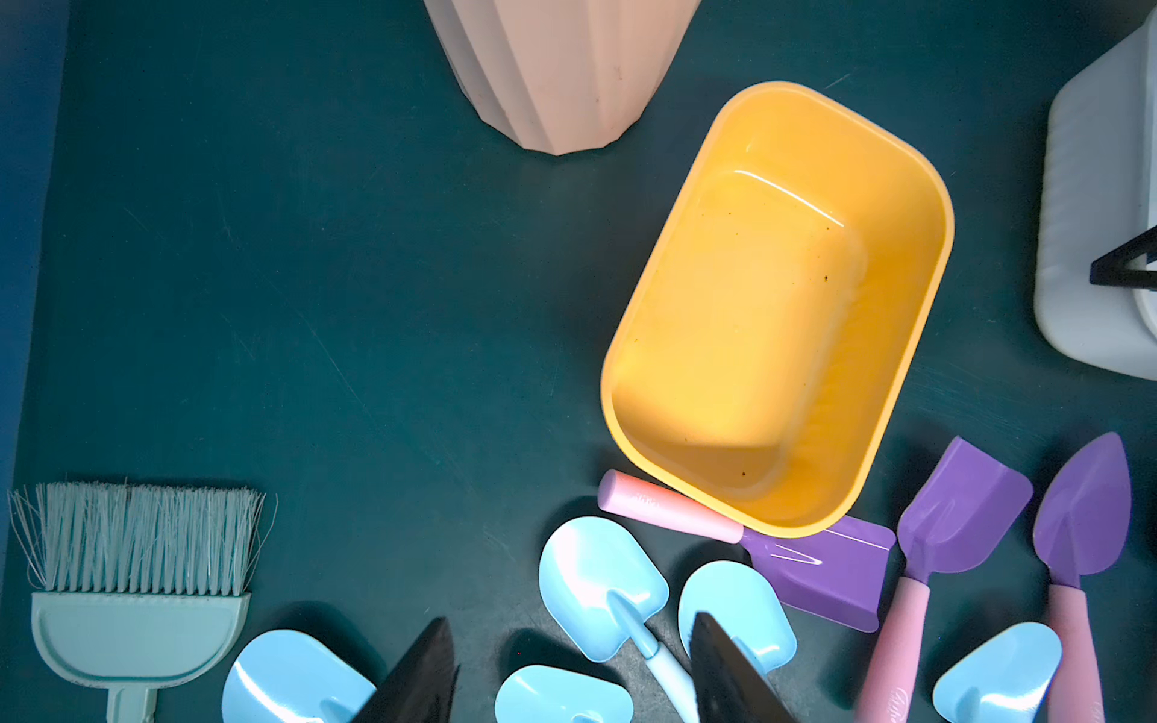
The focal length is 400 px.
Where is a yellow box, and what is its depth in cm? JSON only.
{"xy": [757, 363], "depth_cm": 29.5}
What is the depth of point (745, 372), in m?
0.294
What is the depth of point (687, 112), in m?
0.307
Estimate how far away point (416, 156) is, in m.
0.289
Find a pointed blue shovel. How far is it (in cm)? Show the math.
Location: (600, 581)
Edge pixels: (587, 657), (668, 592)
Apparent size = sqrt((668 - 587)^2 + (657 - 592)^2) = 104 px
Actual size: about 6.6 cm
Distance = focal length * actual size / apparent size = 400 * 6.6 / 104 = 25.4 cm
